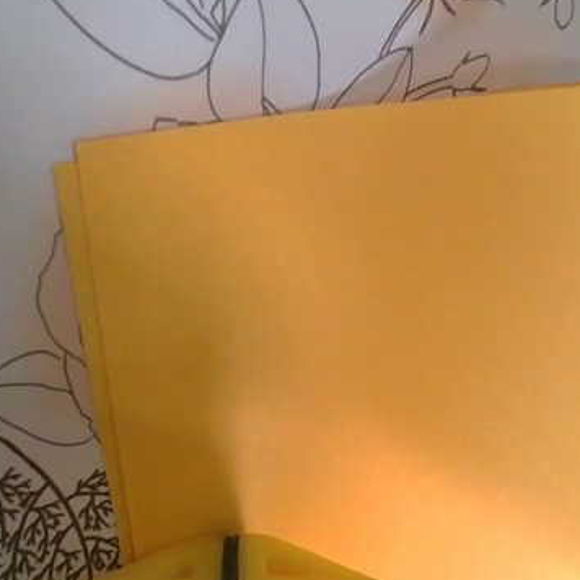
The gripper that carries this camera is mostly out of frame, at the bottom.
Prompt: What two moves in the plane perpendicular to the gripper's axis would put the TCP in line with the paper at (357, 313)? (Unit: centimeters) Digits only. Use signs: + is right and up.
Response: (1.8, 3.6)

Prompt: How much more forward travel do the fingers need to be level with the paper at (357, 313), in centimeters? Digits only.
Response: 1.1

